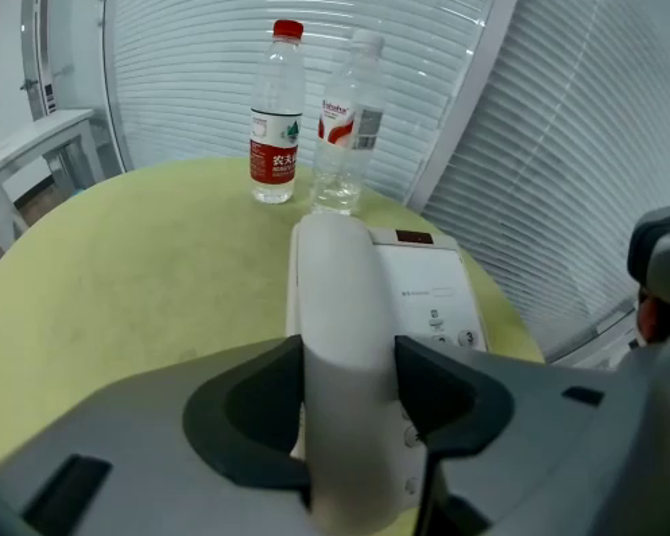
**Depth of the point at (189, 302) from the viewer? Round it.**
17 cm

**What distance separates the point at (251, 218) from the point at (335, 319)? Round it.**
21 cm

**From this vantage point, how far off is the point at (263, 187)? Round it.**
26 cm

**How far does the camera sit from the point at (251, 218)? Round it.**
26 cm

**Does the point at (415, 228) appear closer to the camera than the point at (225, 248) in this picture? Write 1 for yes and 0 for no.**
0

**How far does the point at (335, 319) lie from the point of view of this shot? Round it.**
10 cm

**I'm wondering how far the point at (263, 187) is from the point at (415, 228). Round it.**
25 cm

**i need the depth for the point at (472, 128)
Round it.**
26 cm

